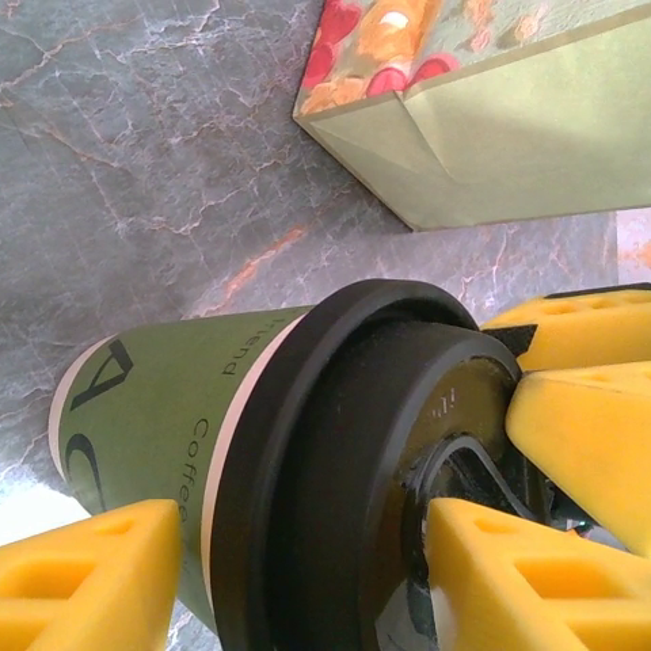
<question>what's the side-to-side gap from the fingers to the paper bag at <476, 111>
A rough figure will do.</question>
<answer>Right by 6cm.</answer>
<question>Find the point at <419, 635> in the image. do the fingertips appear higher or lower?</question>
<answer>Higher.</answer>
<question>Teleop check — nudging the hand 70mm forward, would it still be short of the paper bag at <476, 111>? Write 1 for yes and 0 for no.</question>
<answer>1</answer>
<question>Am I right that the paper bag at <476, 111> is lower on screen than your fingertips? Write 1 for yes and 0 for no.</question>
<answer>0.</answer>
